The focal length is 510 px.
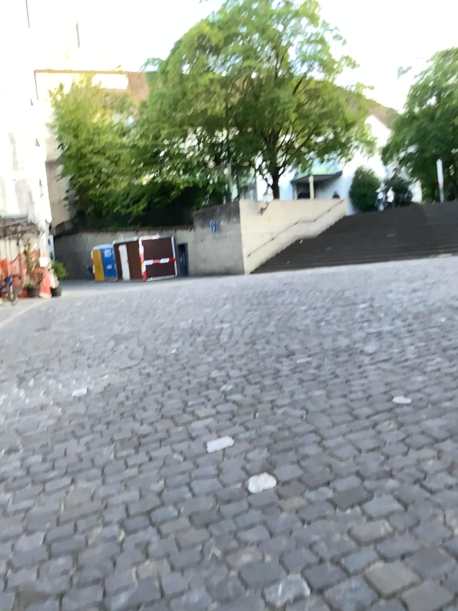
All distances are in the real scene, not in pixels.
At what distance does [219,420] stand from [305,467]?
3.18 ft

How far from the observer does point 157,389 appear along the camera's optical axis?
4.46 m

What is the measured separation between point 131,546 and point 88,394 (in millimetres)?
2716

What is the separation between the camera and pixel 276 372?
454 centimetres

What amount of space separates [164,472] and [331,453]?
927mm

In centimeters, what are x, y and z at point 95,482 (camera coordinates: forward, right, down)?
(281, -74, 102)

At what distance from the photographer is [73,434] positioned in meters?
3.62

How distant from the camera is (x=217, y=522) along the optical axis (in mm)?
2262

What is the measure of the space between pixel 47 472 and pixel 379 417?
6.71 feet

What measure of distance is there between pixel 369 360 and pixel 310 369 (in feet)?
1.82

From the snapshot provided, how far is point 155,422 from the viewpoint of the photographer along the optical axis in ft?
11.9

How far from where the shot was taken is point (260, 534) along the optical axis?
2131mm

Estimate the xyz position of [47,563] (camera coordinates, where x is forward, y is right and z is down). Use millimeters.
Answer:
(2121, -754, 1106)

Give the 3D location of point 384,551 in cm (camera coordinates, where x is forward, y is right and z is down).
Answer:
(192, 59, 96)

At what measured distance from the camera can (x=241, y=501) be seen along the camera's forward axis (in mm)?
2408

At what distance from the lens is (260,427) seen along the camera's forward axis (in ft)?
10.8

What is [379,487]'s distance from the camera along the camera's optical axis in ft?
7.75
